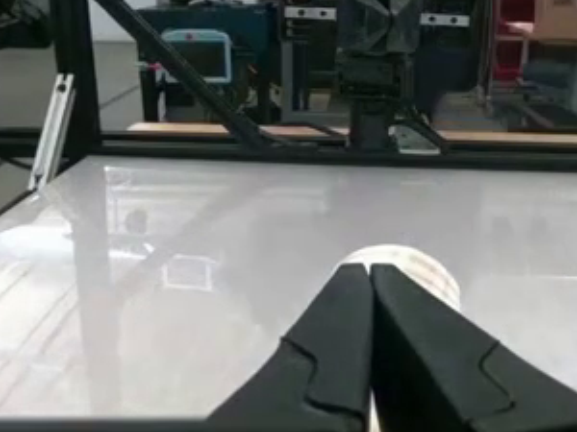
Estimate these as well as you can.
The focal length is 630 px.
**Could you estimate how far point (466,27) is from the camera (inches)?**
About 22.7 inches.

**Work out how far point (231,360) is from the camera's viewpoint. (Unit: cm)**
About 39.7 centimeters.

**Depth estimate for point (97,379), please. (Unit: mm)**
About 380 millimeters.

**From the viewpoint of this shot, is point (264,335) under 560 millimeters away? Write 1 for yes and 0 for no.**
1

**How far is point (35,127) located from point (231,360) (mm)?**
About 580 millimeters.

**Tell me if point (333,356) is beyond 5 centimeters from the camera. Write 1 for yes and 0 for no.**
1

